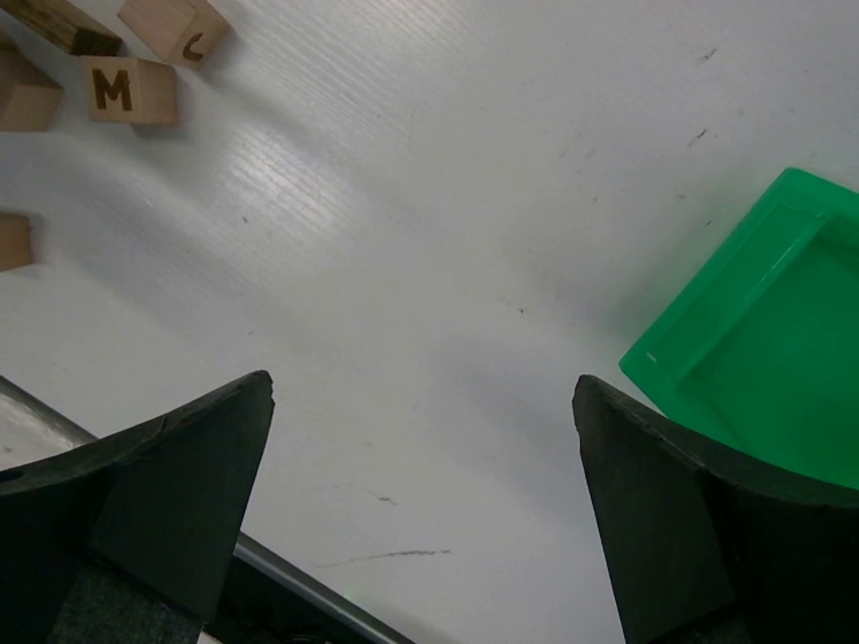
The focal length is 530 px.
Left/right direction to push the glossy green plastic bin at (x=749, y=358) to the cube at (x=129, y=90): left.
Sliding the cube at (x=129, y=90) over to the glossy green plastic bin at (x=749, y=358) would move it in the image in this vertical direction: down.
